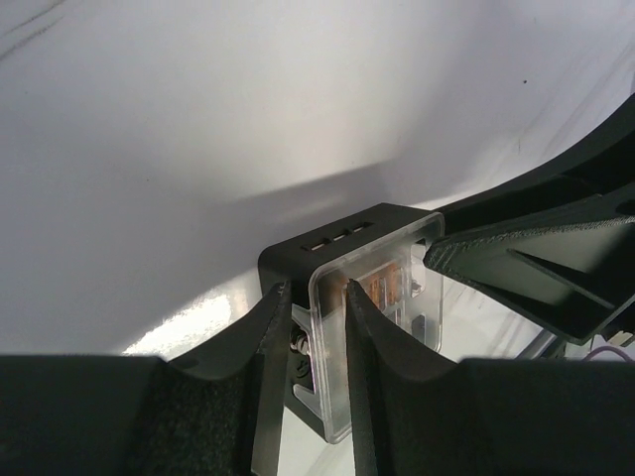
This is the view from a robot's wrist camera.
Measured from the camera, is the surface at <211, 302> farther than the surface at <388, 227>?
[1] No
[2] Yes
1
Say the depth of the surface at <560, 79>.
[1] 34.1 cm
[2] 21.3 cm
1
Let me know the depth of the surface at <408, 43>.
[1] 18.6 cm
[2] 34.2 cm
1
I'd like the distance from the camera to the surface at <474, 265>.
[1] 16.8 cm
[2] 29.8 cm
1
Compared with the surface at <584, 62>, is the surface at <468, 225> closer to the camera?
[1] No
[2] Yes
2
